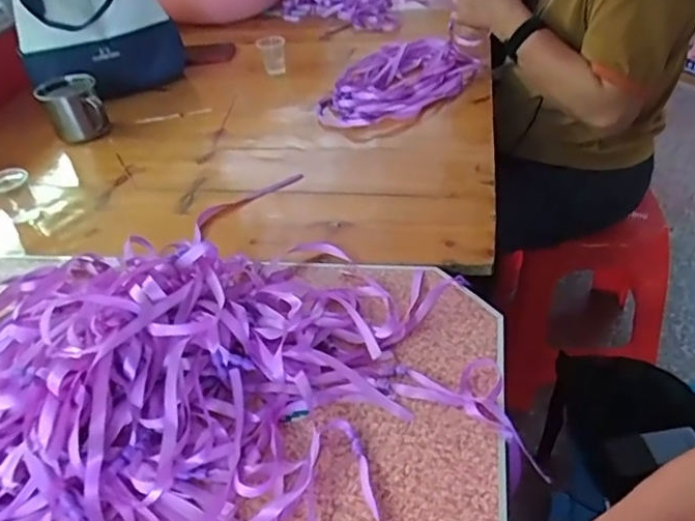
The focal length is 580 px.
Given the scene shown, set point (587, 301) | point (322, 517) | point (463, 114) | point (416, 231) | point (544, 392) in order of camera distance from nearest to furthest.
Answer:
point (322, 517) → point (416, 231) → point (463, 114) → point (544, 392) → point (587, 301)

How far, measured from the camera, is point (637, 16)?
0.76 metres

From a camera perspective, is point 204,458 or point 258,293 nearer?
point 204,458

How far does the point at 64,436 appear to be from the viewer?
0.43 m

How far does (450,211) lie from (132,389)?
388 mm

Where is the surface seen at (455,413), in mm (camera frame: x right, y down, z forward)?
(89, 126, 475)

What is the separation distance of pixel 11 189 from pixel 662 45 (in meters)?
0.94

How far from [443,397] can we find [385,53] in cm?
73.5

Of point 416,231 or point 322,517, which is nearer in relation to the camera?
point 322,517

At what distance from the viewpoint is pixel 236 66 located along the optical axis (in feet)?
3.73

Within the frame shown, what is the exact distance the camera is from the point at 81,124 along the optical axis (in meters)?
0.91

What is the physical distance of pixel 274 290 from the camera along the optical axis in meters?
0.58

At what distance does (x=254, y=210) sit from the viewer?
28.15 inches

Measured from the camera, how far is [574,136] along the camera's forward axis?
0.93 metres

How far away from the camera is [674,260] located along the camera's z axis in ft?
4.99

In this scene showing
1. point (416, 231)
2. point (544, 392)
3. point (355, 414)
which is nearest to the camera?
point (355, 414)

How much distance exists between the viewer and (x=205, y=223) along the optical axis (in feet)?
2.37

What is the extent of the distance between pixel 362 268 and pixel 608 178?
21.59 inches

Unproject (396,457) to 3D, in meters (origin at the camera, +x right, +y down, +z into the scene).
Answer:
(0.038, 0.152, 0.450)

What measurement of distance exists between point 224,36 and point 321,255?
85.4 cm

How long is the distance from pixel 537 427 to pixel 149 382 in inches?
39.60

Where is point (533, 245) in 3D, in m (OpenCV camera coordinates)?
(0.344, -0.027, 1.055)

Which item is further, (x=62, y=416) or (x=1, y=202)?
(x=1, y=202)
